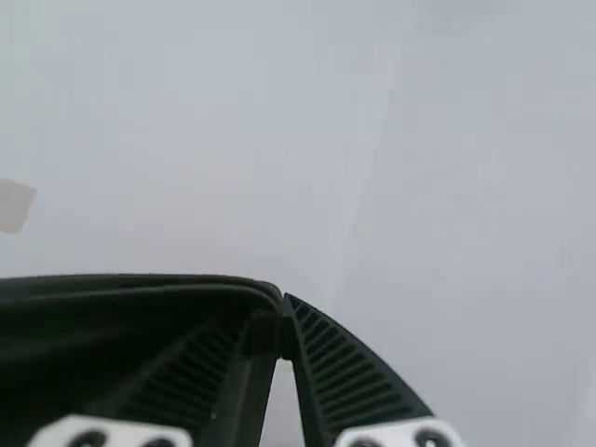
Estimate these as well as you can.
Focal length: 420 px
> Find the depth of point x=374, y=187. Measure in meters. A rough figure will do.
0.65 metres.
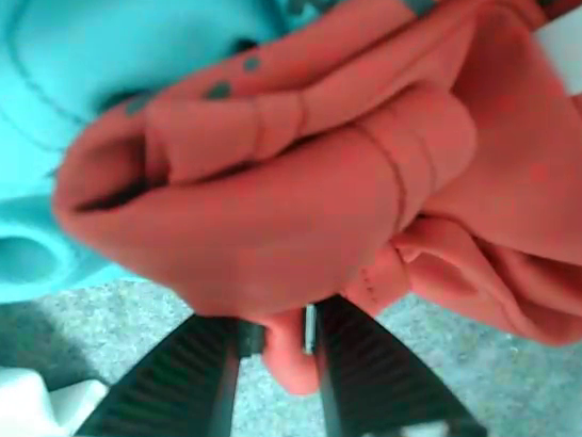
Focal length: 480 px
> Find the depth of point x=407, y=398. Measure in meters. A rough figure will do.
0.09 metres.
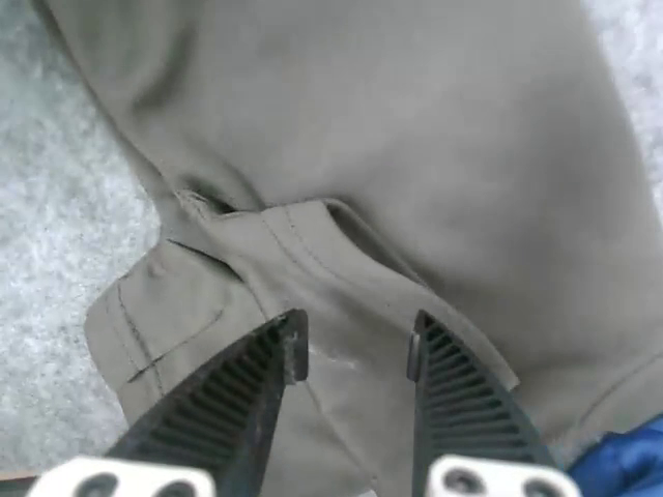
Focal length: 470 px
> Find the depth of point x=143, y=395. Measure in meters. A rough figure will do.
0.17 metres.
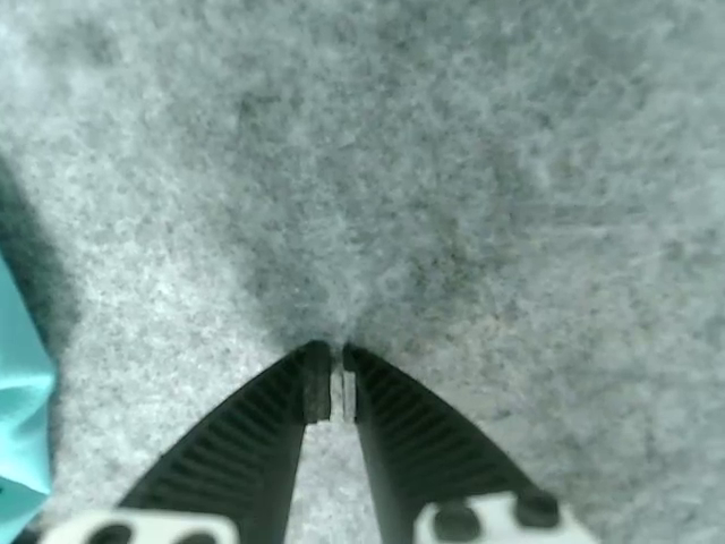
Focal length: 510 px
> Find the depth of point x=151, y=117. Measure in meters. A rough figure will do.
0.12 metres.
